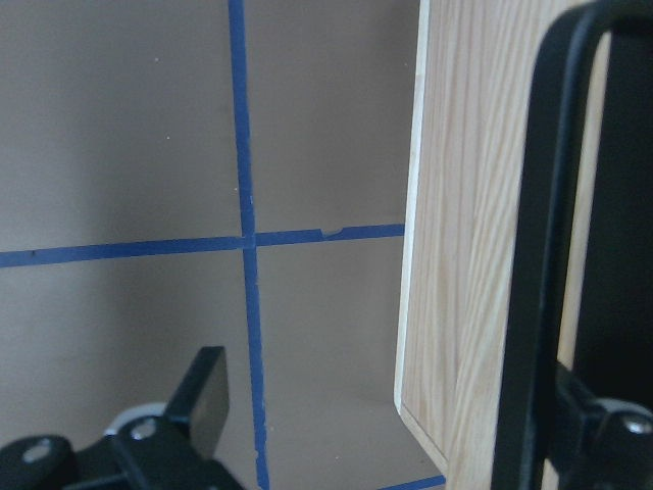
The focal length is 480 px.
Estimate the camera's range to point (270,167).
Approx. 334 millimetres
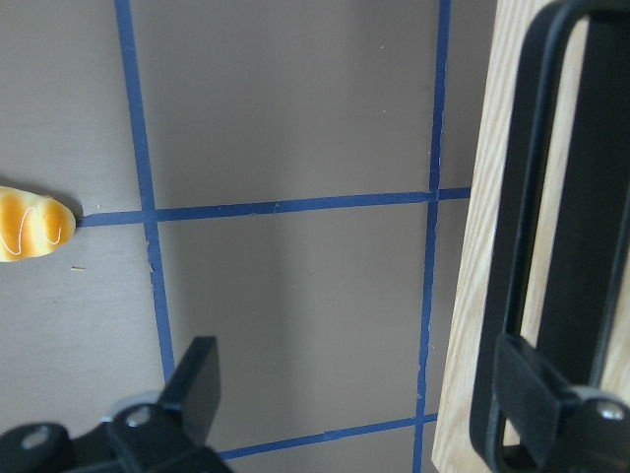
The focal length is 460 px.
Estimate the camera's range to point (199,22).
Approx. 326 millimetres
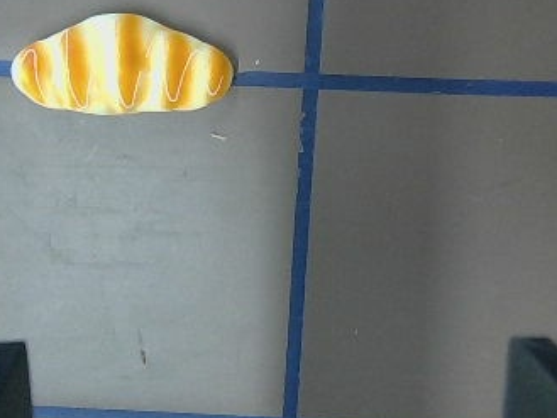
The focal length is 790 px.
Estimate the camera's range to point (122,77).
Approx. 462 millimetres
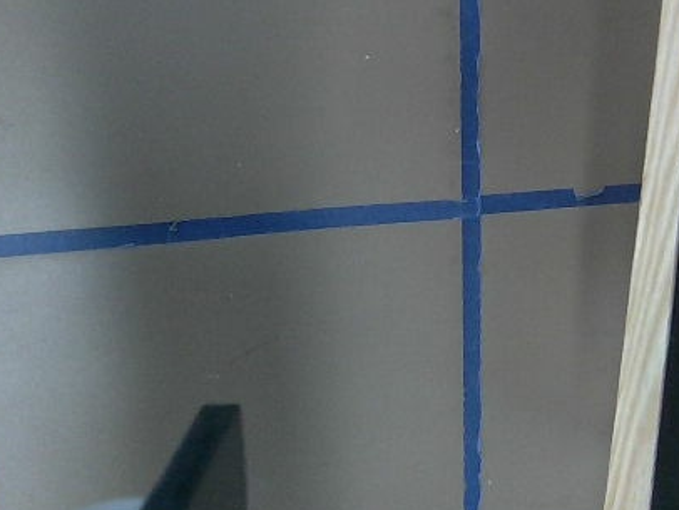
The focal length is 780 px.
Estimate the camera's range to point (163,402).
Approx. 382 millimetres
